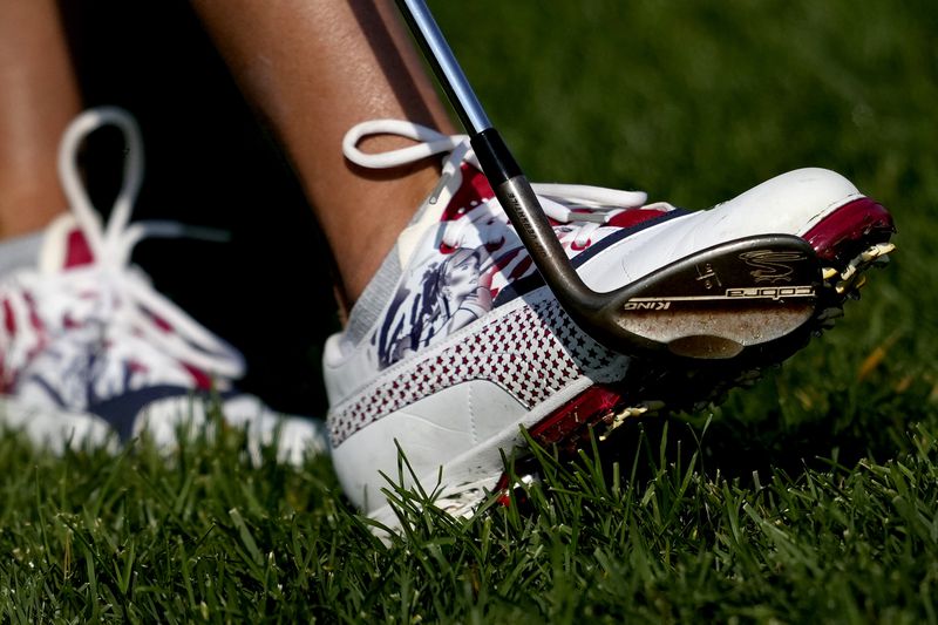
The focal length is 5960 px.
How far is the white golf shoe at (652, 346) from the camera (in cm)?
242.3
